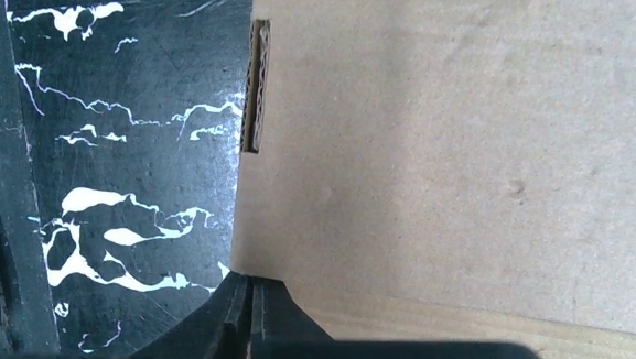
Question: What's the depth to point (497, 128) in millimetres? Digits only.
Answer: 109

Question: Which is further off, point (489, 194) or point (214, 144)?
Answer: point (214, 144)

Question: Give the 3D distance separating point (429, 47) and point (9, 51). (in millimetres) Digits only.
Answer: 152

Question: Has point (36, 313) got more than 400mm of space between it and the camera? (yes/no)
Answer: no

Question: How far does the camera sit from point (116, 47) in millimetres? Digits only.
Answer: 164

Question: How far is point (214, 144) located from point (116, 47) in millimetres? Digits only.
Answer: 48

